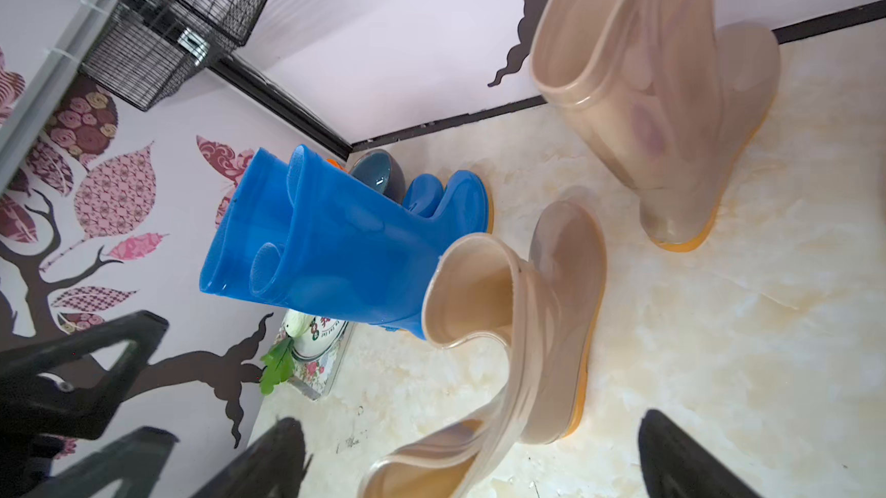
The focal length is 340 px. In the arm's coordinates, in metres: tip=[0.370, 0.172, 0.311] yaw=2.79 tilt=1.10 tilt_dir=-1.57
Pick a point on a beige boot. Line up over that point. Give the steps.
Beige boot: pixel (662, 88)
Where the gripper would land: (656, 450)
Offset right in the image ≈ 0.078 m
Offset up in the image ≈ 0.173 m
Image right, in the arm's axes = (cos(yaw), sin(yaw)) = (cos(2.79), sin(2.79)) = (-0.939, 0.344)
Image up, in the arm's axes = (-sin(yaw), cos(yaw)) = (-0.344, -0.939)
Move = offset right · image right + offset up · image up = 0.078 · (-0.939, 0.344) + 0.173 · (-0.344, -0.939) = (-0.133, -0.136) m
Target = tip + move = (0.370, 0.172) + (-0.133, -0.136) = (0.237, 0.036) m
Distance to move = √((-0.133)² + (-0.136)²) = 0.190 m
Lined up to begin with (within 0.02 m)? 0.190 ≥ 0.02, so no
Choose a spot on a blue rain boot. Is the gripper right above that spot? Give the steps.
Blue rain boot: pixel (349, 267)
Where the gripper would land: (656, 450)
Offset right in the image ≈ -0.187 m
Offset up in the image ≈ 0.129 m
Image right, in the arm's axes = (cos(yaw), sin(yaw)) = (cos(2.79), sin(2.79)) = (-0.939, 0.344)
Image up, in the arm's axes = (-sin(yaw), cos(yaw)) = (-0.344, -0.939)
Move = offset right · image right + offset up · image up = -0.187 · (-0.939, 0.344) + 0.129 · (-0.344, -0.939) = (0.131, -0.185) m
Target = tip + move = (0.370, 0.172) + (0.131, -0.185) = (0.501, -0.013) m
Distance to move = √(0.131² + (-0.185)²) = 0.227 m
Lined up (within 0.02 m)? 0.227 ≥ 0.02, so no
